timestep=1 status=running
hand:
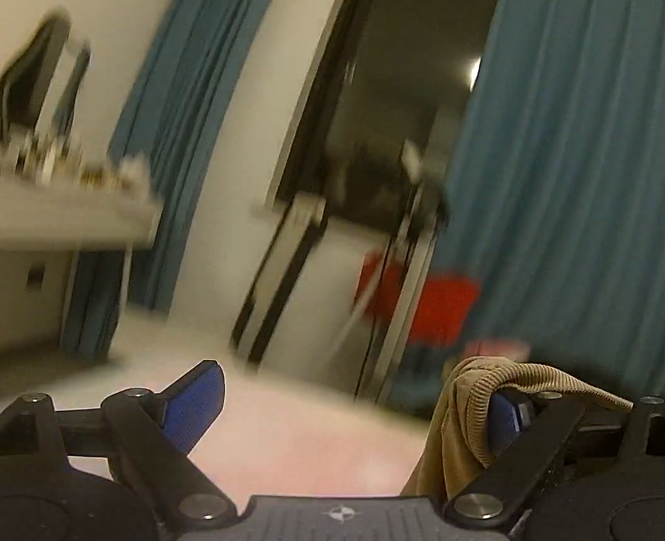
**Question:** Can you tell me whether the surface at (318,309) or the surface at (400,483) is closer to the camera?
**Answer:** the surface at (400,483)

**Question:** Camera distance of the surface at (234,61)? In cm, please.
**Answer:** around 170 cm

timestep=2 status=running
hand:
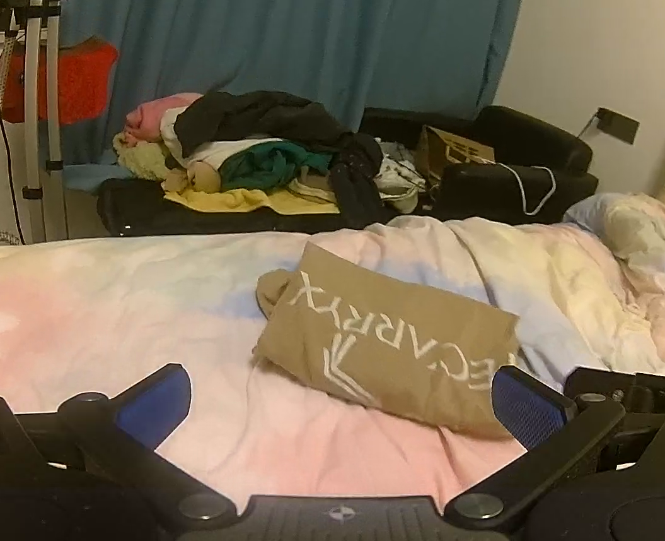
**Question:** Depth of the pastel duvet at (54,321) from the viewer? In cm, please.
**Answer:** around 44 cm

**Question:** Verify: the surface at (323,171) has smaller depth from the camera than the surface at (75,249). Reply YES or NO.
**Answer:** NO

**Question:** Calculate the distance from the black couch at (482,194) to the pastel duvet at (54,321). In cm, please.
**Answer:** around 108 cm

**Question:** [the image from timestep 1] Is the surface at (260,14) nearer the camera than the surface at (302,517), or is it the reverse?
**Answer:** the surface at (302,517)

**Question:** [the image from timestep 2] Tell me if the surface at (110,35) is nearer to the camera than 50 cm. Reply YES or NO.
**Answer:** NO

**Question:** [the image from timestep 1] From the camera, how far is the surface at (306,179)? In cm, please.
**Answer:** around 189 cm

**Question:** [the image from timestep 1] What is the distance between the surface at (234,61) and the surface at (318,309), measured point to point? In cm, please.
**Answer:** around 101 cm

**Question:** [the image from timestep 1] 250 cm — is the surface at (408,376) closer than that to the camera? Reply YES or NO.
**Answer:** YES

